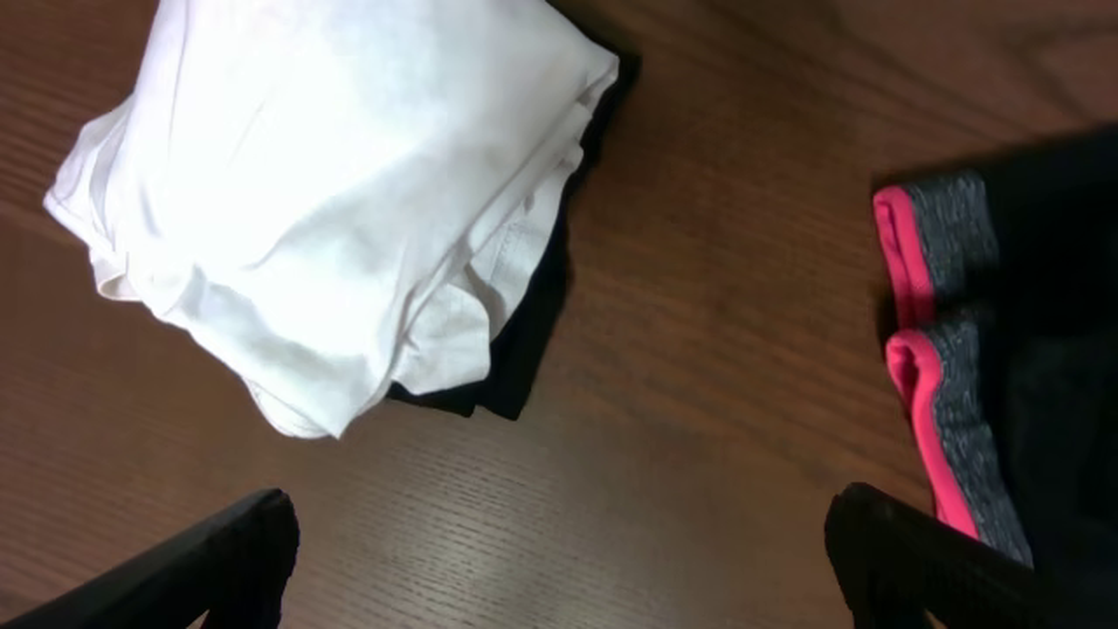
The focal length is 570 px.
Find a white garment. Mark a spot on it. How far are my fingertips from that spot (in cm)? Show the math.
Where the fingertips would meet: pixel (558, 516), depth ≈ 9.5 cm
White garment: pixel (304, 198), depth ≈ 22.0 cm
Forward = object depth - fingertip depth = 22.0 - 9.5 = 12.5 cm
Right of the fingertips ≈ -10.0 cm
Down from the fingertips ≈ -7.9 cm
Total distance = sqrt(forward^2 + right^2 + down^2) = sqrt(12.5^2 + (-10.0)^2 + (-7.9)^2) = 17.9 cm
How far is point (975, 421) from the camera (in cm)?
26.8
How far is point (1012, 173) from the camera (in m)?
0.283
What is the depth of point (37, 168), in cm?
30.9
